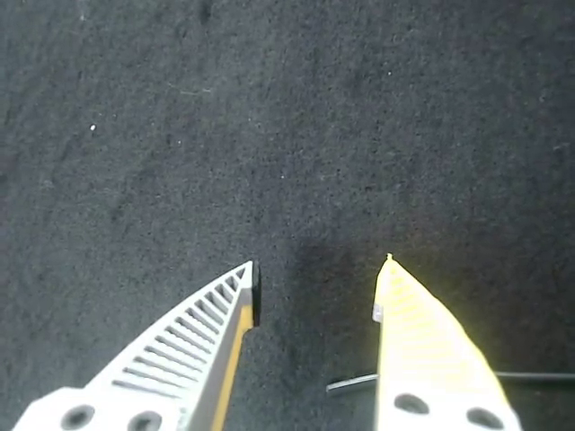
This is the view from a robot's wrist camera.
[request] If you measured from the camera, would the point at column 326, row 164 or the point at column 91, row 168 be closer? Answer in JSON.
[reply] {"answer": "point at column 326, row 164"}
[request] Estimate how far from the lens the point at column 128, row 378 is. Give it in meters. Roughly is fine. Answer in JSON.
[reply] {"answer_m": 0.08}
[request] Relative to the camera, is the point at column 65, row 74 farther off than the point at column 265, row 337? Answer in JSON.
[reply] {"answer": true}
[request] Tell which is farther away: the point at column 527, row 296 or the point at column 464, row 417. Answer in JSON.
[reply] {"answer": "point at column 527, row 296"}
